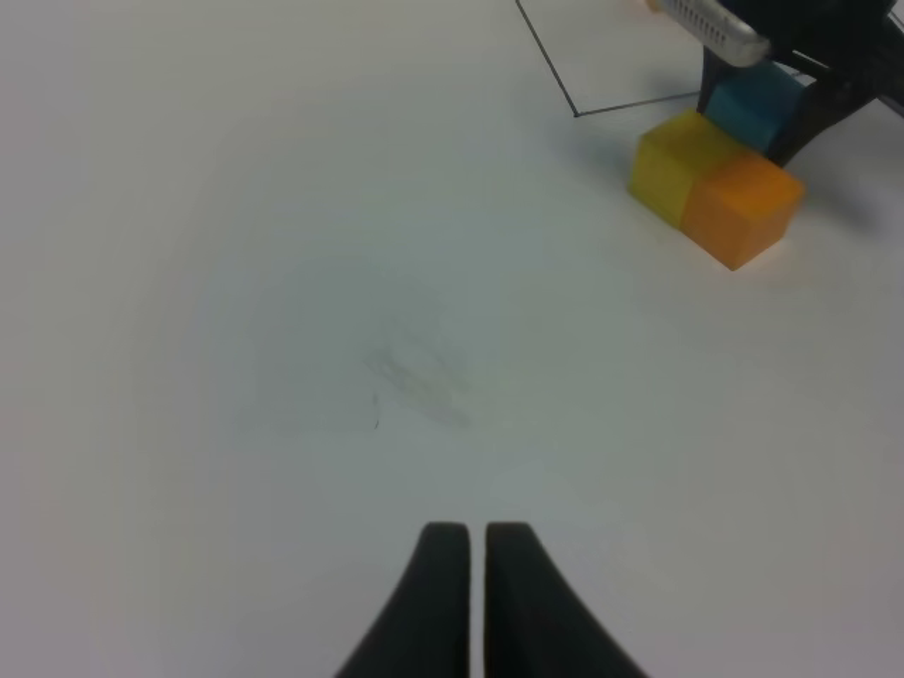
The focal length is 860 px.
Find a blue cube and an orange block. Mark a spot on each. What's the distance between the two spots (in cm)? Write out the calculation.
Blue cube: pixel (754, 102), depth ≈ 39.8 cm
Orange block: pixel (742, 205), depth ≈ 39.5 cm
Offset across the image ≈ 4.8 cm
Depth offset = 39.8 − 39.5 = 0.3 cm
Total distance = √(offset across the image² + depth offset²) = √(4.8² + 0.3²) = 4.8 cm
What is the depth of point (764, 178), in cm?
40.3
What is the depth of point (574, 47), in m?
0.52
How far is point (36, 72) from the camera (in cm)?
51.5
